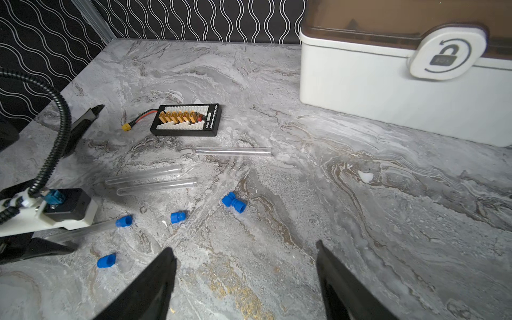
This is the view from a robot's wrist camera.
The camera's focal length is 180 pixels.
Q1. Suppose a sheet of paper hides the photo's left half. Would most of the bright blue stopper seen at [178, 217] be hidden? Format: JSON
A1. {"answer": "yes"}

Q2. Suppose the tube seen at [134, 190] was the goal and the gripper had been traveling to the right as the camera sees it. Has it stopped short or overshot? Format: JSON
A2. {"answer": "overshot"}

